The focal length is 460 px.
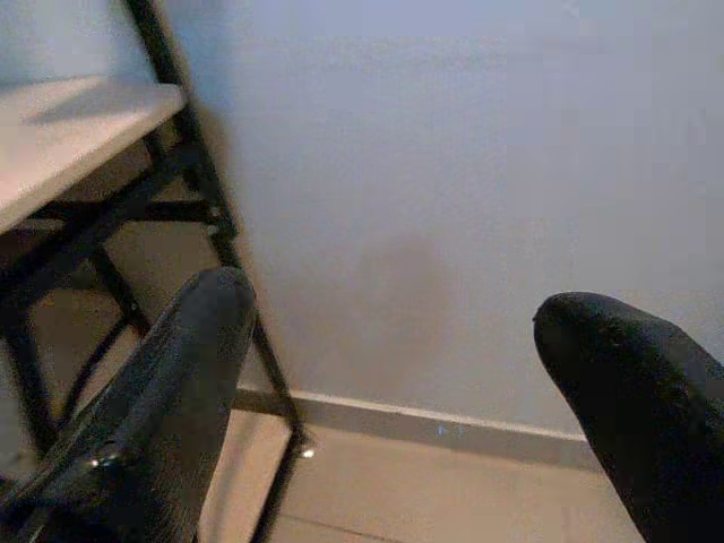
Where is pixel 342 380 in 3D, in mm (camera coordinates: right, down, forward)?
(-40, 197, 819)

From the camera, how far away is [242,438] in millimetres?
866

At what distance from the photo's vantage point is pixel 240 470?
0.825 m

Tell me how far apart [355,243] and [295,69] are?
0.223 m

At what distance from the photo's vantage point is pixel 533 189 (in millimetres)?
486

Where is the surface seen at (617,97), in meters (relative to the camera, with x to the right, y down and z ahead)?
(0.227, -0.156, 0.409)

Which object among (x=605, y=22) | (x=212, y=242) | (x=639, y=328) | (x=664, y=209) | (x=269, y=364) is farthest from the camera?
(x=269, y=364)

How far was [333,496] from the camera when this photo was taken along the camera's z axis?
83.7cm

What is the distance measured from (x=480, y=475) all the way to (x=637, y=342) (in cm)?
85.1

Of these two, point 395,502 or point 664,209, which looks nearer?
point 664,209

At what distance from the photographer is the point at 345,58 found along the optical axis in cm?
44.4

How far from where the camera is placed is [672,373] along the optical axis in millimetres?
65

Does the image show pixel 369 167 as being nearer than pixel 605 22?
No

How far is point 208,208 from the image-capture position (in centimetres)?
53.6

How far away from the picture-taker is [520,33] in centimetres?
39.4

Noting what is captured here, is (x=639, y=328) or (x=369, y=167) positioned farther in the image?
(x=369, y=167)

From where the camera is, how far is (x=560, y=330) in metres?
0.093

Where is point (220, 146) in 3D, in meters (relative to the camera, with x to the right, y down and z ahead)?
(-0.173, -0.149, 0.546)

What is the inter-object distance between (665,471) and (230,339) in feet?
0.238

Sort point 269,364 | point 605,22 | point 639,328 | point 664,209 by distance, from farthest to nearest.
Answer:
point 269,364
point 664,209
point 605,22
point 639,328

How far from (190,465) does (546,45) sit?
438 mm

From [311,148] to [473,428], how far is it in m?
0.561

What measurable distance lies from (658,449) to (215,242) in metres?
0.553
